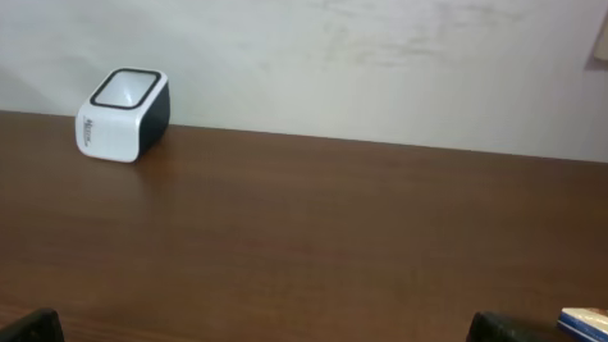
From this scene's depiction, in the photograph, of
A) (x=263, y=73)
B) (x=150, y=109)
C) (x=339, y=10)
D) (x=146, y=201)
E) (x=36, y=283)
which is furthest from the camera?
(x=263, y=73)

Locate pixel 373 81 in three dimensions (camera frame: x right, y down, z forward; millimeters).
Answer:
(95, -125, 595)

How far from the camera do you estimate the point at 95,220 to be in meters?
0.403

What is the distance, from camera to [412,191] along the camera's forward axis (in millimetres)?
510

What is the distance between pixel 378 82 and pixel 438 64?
8.1 cm

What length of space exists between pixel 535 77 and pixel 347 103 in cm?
24.7

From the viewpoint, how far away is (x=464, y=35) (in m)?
0.562

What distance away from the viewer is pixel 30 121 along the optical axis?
23.89 inches

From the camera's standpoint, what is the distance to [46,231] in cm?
38.1

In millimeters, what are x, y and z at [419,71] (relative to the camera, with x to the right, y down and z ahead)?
(155, -136, 585)

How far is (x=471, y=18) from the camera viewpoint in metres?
0.552

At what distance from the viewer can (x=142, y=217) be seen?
1.361 feet

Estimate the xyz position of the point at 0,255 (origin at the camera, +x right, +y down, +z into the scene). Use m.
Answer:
(-0.272, 0.076, 0.344)

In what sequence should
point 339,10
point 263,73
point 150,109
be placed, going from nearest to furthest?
point 150,109 < point 339,10 < point 263,73

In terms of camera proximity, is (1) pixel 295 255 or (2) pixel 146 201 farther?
(2) pixel 146 201

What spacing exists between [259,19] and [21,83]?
0.397 m

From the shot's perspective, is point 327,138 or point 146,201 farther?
point 327,138

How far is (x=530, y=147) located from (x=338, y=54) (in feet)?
1.012

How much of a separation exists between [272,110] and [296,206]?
0.693 feet

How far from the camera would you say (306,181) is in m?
0.510

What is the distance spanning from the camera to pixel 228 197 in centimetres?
46.2

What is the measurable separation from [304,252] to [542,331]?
0.643 feet

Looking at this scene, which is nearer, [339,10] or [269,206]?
[269,206]
